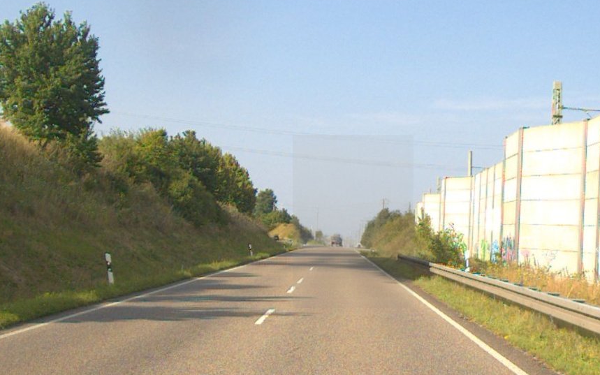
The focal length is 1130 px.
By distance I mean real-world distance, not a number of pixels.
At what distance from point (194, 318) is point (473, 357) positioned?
852 cm

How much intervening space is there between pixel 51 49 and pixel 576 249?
28.6 metres

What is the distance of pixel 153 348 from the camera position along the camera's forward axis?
16.4 meters

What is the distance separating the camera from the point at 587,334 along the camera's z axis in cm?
1657

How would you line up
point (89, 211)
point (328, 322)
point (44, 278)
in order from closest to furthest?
point (328, 322) → point (44, 278) → point (89, 211)

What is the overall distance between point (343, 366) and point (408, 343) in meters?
3.43

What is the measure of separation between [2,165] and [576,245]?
23.3 m

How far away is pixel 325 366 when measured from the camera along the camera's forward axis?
46.0 feet

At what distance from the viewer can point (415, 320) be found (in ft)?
73.7

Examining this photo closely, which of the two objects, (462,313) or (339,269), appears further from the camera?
(339,269)

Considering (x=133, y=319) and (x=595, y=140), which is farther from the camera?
(x=595, y=140)

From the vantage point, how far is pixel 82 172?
2457 inches

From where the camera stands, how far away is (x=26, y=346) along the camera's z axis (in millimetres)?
16425

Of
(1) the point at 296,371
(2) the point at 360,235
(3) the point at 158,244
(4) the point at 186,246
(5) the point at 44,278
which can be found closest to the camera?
(1) the point at 296,371

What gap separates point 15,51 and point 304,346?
143ft

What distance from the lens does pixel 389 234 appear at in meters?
37.9

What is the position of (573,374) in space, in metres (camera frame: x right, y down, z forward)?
(3.08, 2.01, 12.50)

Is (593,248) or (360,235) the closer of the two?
(360,235)

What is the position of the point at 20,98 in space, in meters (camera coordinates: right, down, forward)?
(-13.07, -3.95, 54.12)

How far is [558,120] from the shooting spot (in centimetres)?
5105

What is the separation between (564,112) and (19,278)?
1117 inches

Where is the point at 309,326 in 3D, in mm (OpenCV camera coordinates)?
(181, 2426, 20555)

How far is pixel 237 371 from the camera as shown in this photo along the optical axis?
1335 cm
